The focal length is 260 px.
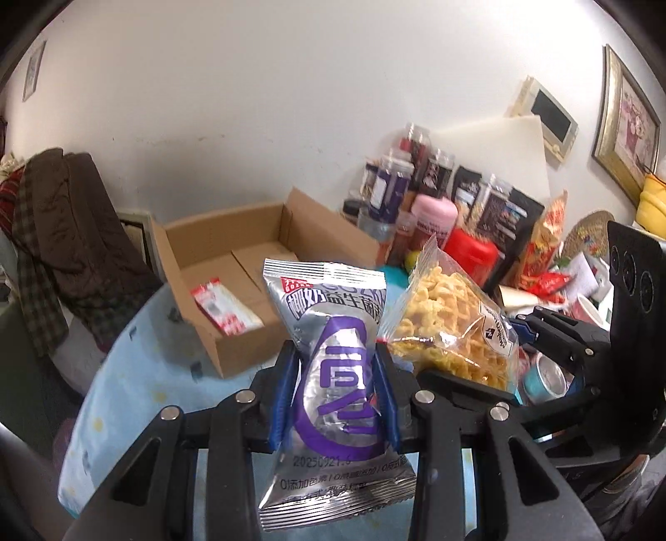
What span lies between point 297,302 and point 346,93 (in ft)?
1.93

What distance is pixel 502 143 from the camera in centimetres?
46.7

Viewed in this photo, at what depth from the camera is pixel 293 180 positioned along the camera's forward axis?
0.63m

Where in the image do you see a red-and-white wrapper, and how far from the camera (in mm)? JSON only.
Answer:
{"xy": [225, 310], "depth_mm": 337}

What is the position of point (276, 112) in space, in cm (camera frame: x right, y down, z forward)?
(-13.9, -42.0, 52.3)

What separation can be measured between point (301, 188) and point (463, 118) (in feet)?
1.51

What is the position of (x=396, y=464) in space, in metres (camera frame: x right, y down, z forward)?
(0.023, 0.066, 0.072)

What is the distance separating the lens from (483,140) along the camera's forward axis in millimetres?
476

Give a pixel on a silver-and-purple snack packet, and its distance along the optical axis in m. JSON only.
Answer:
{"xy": [333, 375], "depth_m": 0.080}

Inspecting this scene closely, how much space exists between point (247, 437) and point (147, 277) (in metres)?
0.90

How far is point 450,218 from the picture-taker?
0.50m

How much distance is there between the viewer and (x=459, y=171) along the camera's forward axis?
51.3cm

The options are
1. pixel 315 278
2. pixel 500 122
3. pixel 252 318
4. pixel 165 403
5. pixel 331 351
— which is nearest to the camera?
pixel 331 351

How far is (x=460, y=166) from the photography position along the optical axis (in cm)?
51.2

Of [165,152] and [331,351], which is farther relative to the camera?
[165,152]

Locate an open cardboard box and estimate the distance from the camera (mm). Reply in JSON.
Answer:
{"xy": [250, 291], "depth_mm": 389}

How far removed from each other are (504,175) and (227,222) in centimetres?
65.4

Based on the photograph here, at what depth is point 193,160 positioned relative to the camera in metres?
0.61

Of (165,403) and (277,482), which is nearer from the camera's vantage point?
(277,482)

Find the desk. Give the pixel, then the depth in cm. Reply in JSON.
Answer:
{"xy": [125, 375], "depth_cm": 21.5}

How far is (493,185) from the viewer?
33.9cm
